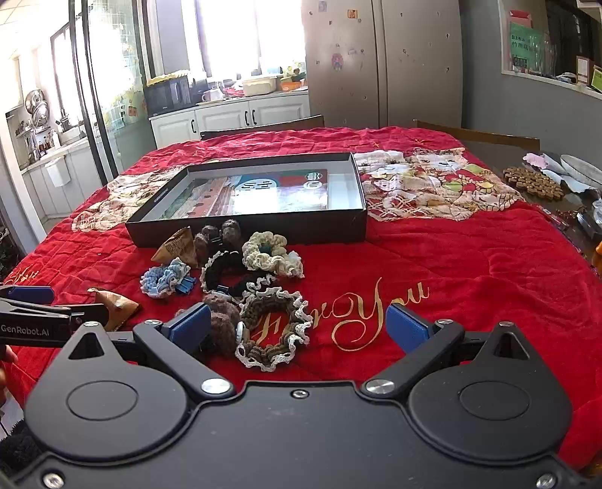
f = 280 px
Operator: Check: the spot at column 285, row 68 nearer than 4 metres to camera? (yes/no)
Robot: Yes
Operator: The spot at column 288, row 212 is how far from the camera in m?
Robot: Approx. 0.30 metres
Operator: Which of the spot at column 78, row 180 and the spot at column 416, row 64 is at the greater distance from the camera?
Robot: The spot at column 78, row 180
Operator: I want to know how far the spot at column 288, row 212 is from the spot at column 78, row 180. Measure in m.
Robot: Approx. 2.97 metres
